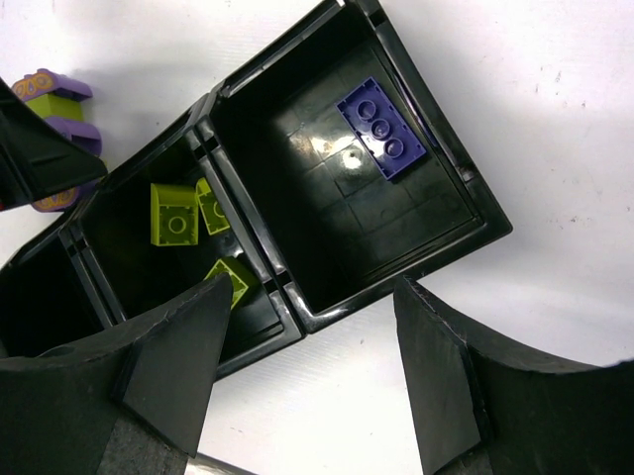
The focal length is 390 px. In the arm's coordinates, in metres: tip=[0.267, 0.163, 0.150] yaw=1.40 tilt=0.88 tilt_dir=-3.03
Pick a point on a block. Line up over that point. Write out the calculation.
Block: pixel (54, 109)
Spot straight below the gripper: (380, 253)
Offset right in the picture ≈ -0.270 m
Offset up in the picture ≈ 0.117 m
Picture right, in the arm's axes = (cos(yaw), sin(yaw)) = (cos(1.40), sin(1.40)) = (0.170, 0.985)
Picture up, in the arm's axes = (-sin(yaw), cos(yaw)) = (-0.985, 0.170)
Move = offset right * picture right + offset up * picture up = -0.270 * (0.170, 0.985) + 0.117 * (-0.985, 0.170) = (-0.161, -0.246) m
Goal = tip + move = (0.267, 0.163) + (-0.161, -0.246) = (0.106, -0.083) m
Distance to move = sqrt((-0.161)^2 + (-0.246)^2) = 0.294 m
Lined up to begin with (within 0.02 m)? 0.294 >= 0.02, so no
